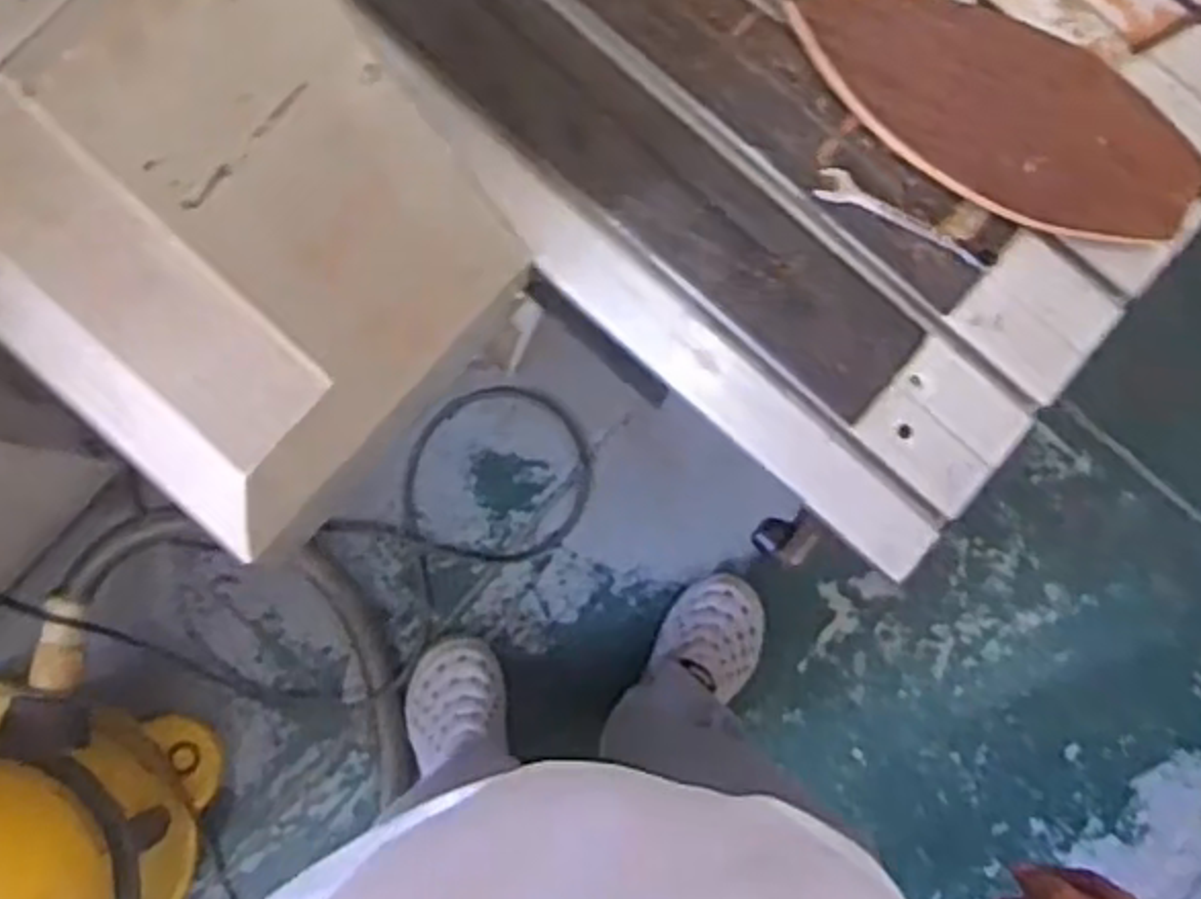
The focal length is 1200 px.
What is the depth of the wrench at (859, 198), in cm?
80.1
